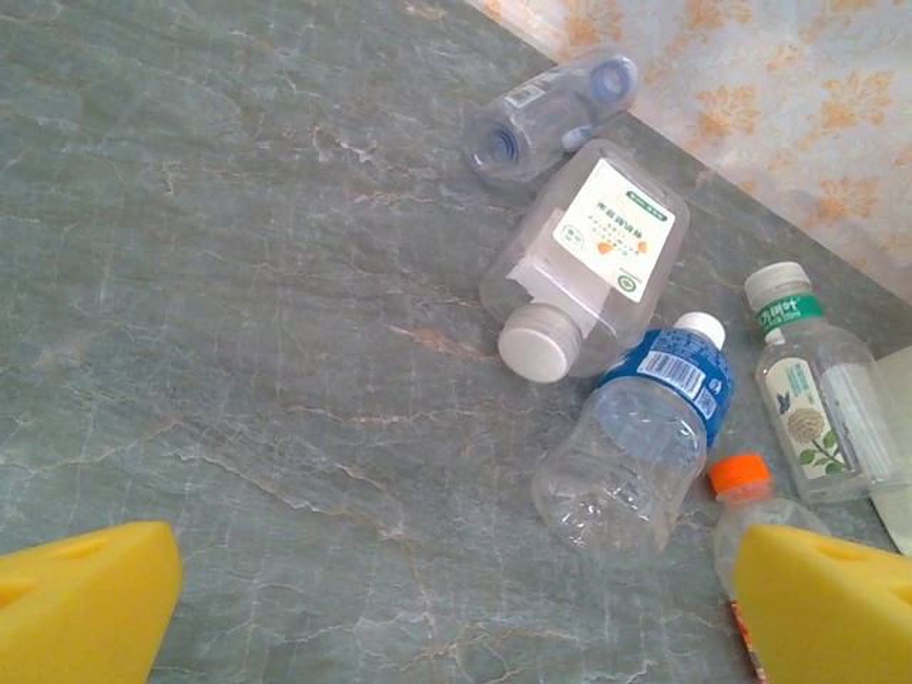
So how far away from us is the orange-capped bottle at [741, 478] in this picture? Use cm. About 31.2 centimeters.
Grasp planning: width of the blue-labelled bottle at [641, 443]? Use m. About 0.061 meters.
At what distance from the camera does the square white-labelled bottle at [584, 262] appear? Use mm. About 299 millimeters.
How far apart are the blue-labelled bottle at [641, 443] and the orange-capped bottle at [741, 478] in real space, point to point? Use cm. About 10.4 centimeters.
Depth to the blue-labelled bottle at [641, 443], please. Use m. About 0.249 meters.
